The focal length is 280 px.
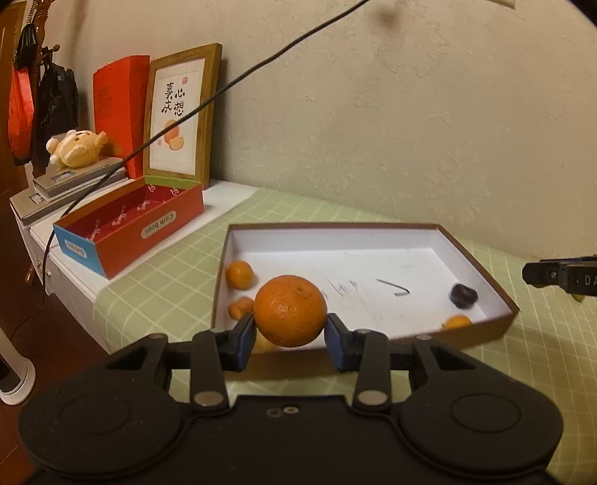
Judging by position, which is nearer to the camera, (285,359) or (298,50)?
(285,359)

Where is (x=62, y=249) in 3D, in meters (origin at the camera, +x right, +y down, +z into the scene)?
(-0.397, -0.005, 0.358)

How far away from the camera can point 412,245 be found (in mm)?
415

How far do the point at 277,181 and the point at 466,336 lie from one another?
19.71 inches

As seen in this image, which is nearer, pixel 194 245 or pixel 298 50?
pixel 194 245

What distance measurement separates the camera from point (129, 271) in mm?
336

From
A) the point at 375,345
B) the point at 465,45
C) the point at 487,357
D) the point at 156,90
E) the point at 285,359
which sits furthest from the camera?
the point at 156,90

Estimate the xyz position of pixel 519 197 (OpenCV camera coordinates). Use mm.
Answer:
(429, -104, 386)

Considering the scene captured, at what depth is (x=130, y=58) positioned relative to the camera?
506mm

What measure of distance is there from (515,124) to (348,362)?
51.5cm

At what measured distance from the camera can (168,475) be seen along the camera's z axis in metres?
0.035

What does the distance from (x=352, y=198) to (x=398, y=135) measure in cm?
16.2

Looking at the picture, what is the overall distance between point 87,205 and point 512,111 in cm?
78.5

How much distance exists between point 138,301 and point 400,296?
12.44 inches

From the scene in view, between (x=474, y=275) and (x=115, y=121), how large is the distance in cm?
91.8

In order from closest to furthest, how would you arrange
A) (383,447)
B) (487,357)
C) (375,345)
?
(383,447) → (375,345) → (487,357)

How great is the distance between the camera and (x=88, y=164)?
62.0 centimetres

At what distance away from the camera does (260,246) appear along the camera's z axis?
388 mm

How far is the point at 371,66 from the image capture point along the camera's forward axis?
0.409 m

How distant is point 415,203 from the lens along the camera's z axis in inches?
19.62

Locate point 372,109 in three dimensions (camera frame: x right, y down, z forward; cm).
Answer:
(14.9, -26.6, 45.0)

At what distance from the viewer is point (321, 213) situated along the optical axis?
504 mm

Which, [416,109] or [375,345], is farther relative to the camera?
[416,109]
